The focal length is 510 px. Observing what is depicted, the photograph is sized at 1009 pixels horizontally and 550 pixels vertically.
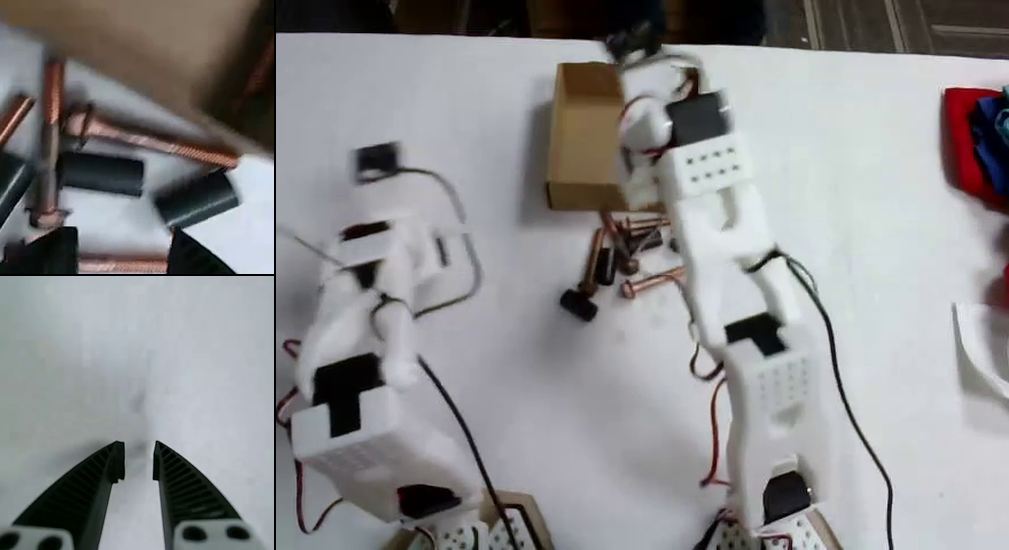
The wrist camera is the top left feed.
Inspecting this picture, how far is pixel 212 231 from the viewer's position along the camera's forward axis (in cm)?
23.2

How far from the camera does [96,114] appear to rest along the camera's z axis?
0.212 m

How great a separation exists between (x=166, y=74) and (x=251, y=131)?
43 millimetres

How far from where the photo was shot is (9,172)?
209mm

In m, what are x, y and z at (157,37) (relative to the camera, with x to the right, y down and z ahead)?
(0.009, -0.042, 0.221)

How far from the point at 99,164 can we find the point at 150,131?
0.026 metres

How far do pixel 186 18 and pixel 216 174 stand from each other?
6.7cm

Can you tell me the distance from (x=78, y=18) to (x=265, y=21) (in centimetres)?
7.9

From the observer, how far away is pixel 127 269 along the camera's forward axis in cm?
22.1

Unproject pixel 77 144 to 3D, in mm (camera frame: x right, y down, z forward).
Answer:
(-25, 3, 217)

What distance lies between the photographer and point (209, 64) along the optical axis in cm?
22.4

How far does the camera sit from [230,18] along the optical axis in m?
0.224

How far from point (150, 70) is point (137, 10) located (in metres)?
0.026

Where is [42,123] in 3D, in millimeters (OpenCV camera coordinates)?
(-40, -6, 216)

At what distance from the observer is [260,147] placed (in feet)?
0.618

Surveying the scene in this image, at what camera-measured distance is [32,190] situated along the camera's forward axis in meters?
0.221

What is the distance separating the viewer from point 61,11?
0.218m

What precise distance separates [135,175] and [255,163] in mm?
57
